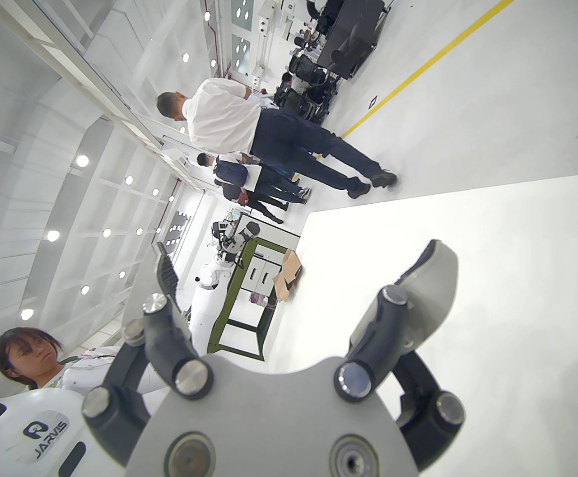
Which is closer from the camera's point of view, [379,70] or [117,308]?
[379,70]

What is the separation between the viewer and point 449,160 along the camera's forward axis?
3.548 feet

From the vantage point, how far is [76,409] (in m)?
0.36

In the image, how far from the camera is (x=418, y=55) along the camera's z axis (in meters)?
1.75

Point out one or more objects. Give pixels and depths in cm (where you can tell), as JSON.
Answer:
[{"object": "carton", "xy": [286, 276]}, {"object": "bench", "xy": [474, 271], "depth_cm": 23.8}]

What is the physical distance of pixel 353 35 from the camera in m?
2.74

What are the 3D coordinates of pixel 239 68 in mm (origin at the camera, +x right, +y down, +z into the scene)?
(-1241, -4364, 5671)

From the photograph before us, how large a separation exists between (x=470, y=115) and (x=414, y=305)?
1.48 metres

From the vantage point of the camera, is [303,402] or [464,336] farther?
[464,336]

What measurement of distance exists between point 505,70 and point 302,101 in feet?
10.89

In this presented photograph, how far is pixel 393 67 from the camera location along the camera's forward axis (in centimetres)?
214.2

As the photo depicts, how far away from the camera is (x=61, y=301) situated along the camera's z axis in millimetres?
4356

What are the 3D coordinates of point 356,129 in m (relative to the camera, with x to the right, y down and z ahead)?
(0.850, -1.166, 2.489)

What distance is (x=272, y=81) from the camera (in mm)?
5457

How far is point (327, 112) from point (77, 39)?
445.7cm

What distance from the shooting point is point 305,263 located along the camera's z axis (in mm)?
737

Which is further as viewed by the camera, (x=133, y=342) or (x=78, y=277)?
(x=78, y=277)

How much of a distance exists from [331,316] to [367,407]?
0.47 metres
